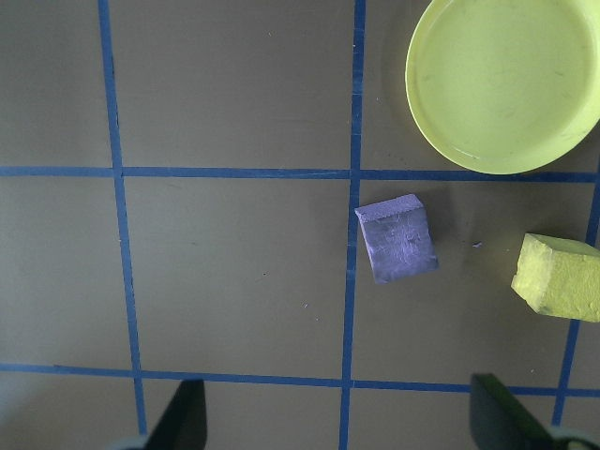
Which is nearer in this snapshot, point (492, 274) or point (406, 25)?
point (406, 25)

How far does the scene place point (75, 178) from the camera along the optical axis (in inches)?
18.00

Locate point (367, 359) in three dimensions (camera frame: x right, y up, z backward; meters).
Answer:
(0.072, -0.152, -0.488)

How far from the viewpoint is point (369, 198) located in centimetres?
44.1

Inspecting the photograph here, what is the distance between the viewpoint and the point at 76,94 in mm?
435

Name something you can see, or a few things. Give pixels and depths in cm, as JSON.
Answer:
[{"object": "purple block", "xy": [397, 240], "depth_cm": 39.2}, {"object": "yellow block", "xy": [560, 277], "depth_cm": 38.5}, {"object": "yellow plate", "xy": [506, 81], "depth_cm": 40.0}]

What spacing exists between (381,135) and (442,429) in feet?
1.14

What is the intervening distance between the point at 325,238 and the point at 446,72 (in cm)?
19.8

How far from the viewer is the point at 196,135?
0.44 meters

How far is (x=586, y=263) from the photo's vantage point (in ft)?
1.25

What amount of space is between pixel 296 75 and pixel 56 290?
35.9cm

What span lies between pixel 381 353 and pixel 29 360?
418mm

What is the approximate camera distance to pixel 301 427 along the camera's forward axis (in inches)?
20.36

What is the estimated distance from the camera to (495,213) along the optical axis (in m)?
0.44

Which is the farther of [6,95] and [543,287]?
[6,95]

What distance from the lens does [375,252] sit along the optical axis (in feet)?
1.30

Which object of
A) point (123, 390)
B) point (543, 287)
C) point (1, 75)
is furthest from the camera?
point (123, 390)

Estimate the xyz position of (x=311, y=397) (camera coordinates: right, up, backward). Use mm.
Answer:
(9, -201, -505)
